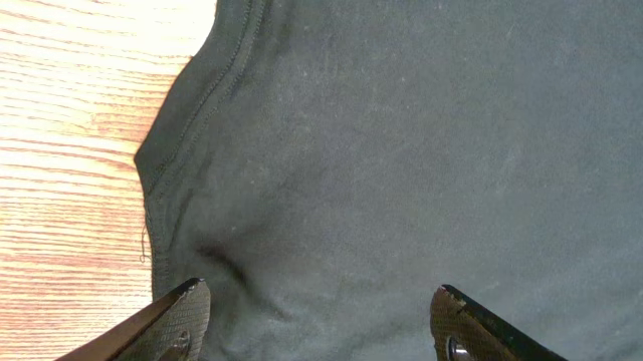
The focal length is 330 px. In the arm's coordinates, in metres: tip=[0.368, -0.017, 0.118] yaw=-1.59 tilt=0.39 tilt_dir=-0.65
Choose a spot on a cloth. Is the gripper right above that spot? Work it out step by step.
Cloth: at (389, 154)
Spot straight below the gripper: (276, 205)
Error right in the image ≈ 0.079 m
Error up in the image ≈ 0.034 m
Image right, in the arm's axes = (cos(yaw), sin(yaw)) = (cos(-1.59), sin(-1.59)) = (-0.019, -1.000)
Image up, in the arm's axes = (-sin(yaw), cos(yaw)) = (1.000, -0.019)
Move = error right × image right + error up × image up = 0.079 × (-0.019, -1.000) + 0.034 × (1.000, -0.019) = (0.032, -0.080) m
New position = tip + move = (0.368, -0.017) + (0.032, -0.080) = (0.400, -0.097) m
Distance to move = √(0.032² + (-0.080)²) = 0.086 m
Lined up (within 0.02 m)? 0.086 ≥ 0.02, so no
